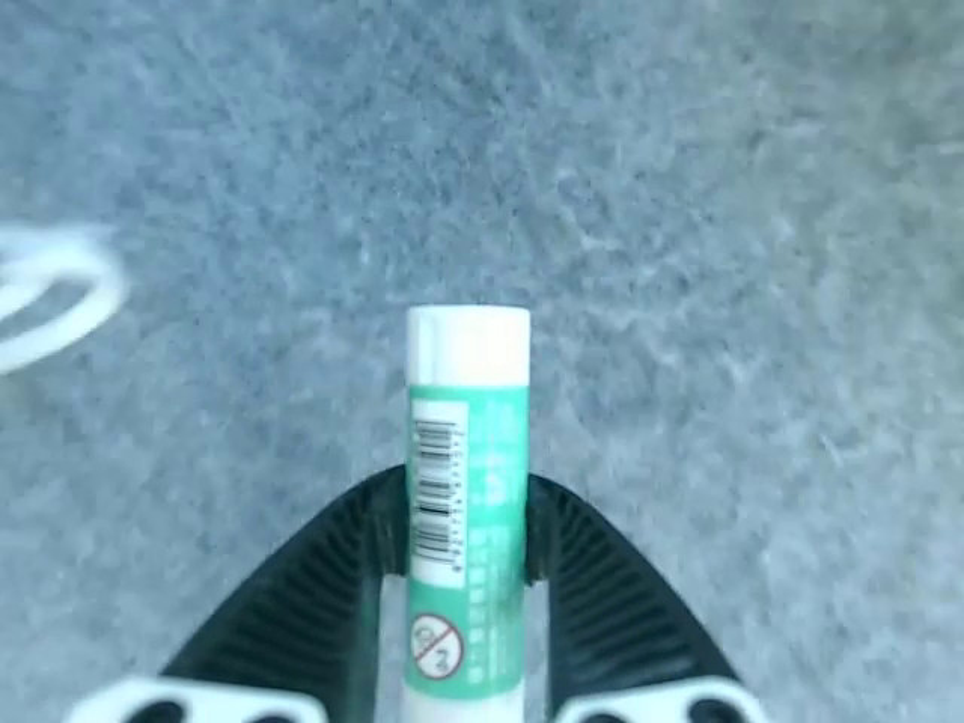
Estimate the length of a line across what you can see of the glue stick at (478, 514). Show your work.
Physical size ≈ 2.0 cm
Edges: (409, 513), (524, 515)
Size in the image = √((524 - 409)² + (515 - 513)²) = 115 px
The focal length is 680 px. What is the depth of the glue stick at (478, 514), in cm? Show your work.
Depth = focal length × physical size / size in the image = 680 × 2.0 / 115 = 11.8 cm
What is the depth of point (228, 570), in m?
0.186
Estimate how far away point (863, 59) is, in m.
0.152
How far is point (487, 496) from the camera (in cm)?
11.3
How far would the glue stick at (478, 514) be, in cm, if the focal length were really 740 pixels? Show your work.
Depth = focal length × physical size / size in the image = 740 × 2.0 / 115 = 12.9 cm
